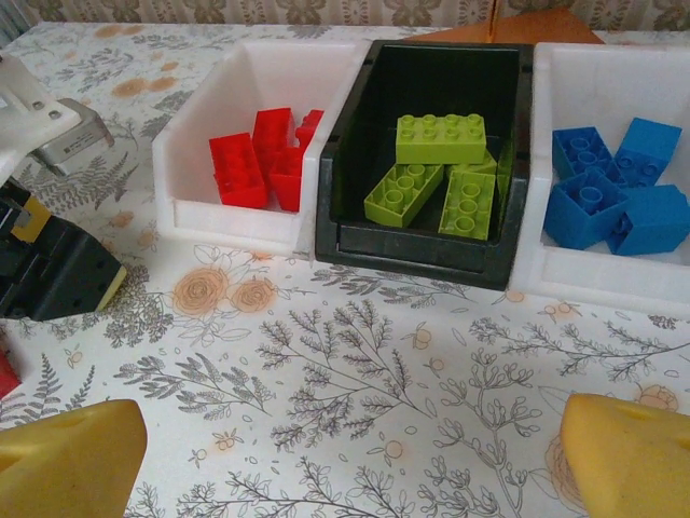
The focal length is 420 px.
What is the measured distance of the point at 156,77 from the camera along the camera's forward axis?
1.637ft

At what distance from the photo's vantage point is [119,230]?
1.156 ft

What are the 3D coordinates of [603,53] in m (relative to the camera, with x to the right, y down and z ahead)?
(0.176, -0.141, 0.286)

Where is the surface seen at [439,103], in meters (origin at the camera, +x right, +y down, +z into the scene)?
(0.073, -0.125, 0.336)

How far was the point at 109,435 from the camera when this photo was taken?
0.268 feet

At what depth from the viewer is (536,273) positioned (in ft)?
0.777

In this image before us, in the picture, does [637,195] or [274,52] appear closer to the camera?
[637,195]

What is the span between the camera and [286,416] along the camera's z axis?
0.244m

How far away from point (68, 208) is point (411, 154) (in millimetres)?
309

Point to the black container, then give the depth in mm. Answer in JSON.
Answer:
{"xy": [345, 162], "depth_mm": 272}

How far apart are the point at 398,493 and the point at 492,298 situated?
0.429ft

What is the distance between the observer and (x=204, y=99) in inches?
12.43

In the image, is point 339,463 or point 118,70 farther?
point 118,70

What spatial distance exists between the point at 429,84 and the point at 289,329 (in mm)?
217

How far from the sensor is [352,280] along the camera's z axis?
29.5 centimetres

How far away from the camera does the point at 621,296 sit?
0.751 feet

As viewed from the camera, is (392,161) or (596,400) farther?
(392,161)

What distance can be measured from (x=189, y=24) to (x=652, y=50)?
1.832 ft
